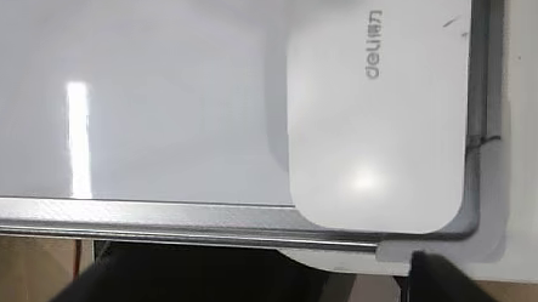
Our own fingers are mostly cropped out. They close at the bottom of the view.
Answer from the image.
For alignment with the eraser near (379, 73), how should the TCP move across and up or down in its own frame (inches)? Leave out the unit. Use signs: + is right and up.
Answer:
[1.6, 0.8]
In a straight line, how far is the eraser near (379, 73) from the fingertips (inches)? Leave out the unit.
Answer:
4.2
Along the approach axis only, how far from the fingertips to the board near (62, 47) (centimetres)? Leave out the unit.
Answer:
16.9
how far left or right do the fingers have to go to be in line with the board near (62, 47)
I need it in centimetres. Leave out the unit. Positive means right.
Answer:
-8.7
